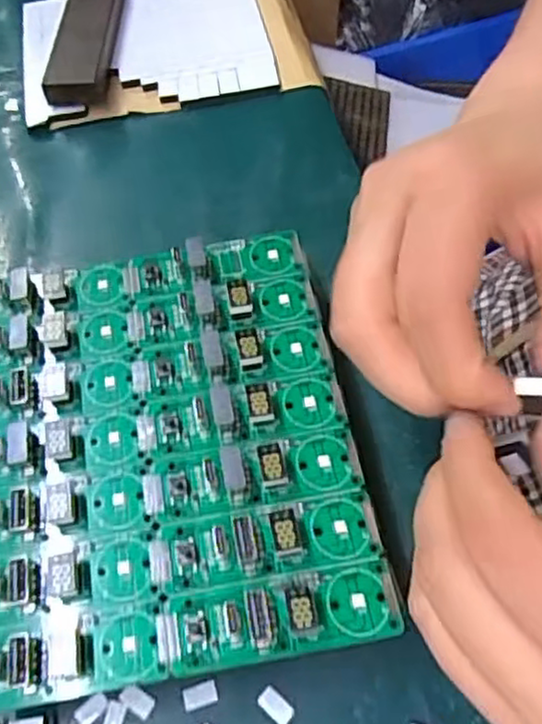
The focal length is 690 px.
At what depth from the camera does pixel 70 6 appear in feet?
1.322

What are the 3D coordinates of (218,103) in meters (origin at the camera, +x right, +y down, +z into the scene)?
(-0.029, -0.142, 0.368)

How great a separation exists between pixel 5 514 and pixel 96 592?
3.9cm

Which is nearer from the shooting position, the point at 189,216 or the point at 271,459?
the point at 271,459

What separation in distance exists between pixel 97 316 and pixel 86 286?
0.58 inches

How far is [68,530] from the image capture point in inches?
9.02

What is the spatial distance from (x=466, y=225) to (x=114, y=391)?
0.451ft

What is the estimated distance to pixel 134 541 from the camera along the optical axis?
0.227 meters

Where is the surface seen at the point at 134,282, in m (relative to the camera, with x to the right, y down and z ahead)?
(-0.054, -0.032, 0.270)

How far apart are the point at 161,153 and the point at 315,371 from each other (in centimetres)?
17.3

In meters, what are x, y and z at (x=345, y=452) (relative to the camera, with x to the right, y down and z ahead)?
(0.025, 0.030, 0.240)

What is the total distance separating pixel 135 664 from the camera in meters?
0.212

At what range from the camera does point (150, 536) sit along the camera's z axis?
22.8cm

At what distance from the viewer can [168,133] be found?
0.363 metres

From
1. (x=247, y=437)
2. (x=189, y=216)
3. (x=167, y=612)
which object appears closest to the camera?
(x=167, y=612)

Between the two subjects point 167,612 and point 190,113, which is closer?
point 167,612

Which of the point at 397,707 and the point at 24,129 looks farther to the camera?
the point at 24,129

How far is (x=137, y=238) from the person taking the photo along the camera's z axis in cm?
33.6

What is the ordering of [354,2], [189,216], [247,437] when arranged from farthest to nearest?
1. [354,2]
2. [189,216]
3. [247,437]

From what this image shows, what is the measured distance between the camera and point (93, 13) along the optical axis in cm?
39.8

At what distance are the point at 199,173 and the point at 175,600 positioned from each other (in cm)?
21.4

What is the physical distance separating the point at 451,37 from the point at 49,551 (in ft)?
3.650

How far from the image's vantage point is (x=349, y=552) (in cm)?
22.6
